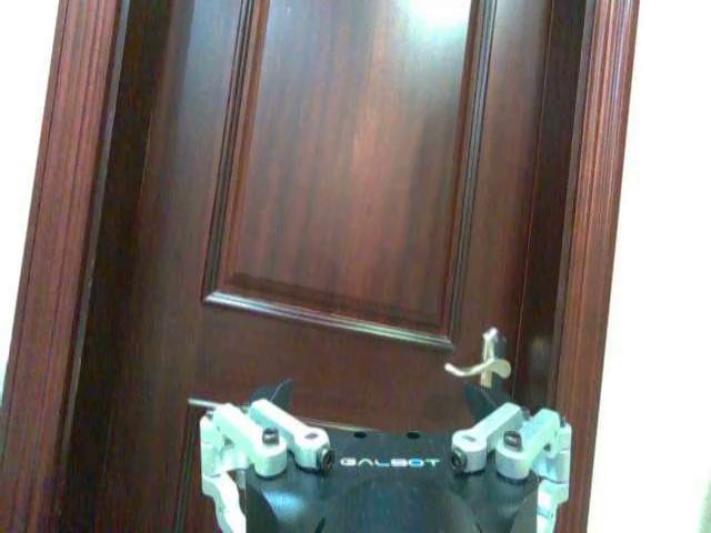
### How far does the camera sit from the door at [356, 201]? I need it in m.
0.628 m

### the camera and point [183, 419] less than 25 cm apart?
no

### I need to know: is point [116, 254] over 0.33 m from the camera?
yes

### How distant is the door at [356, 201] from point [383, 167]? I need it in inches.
2.7 in

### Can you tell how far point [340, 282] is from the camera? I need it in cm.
62.1 cm

